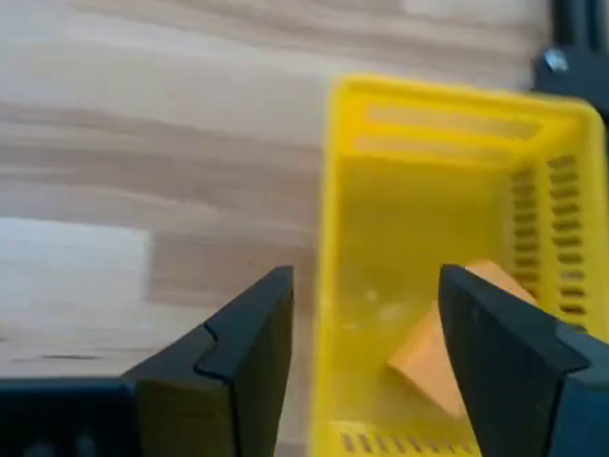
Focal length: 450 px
Question: If the gripper moves 2 cm in the direction it points, is it still short of the orange block seen at (421, 361), or not? Reply YES or NO.
Answer: YES.

Question: Check whether the yellow bin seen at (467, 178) sits less than 8 cm away from the jaw tips. Reply YES or NO.
Answer: NO.

Question: Looking at the image, is the orange block seen at (421, 361) situated on the gripper's left or right?
Answer: Right.

